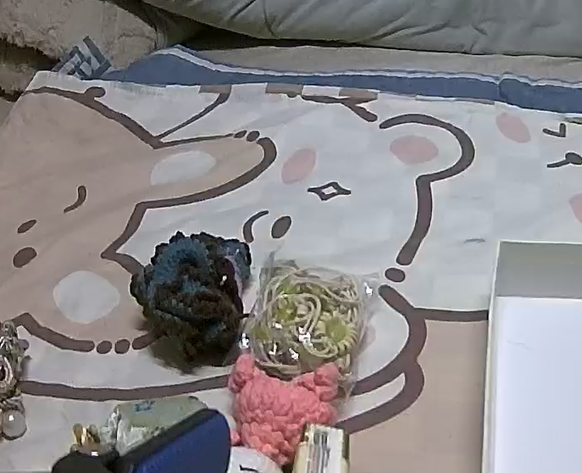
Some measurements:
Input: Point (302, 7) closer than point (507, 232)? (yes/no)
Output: no
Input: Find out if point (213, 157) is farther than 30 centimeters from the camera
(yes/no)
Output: yes
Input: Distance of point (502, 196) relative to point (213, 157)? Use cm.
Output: 27.4
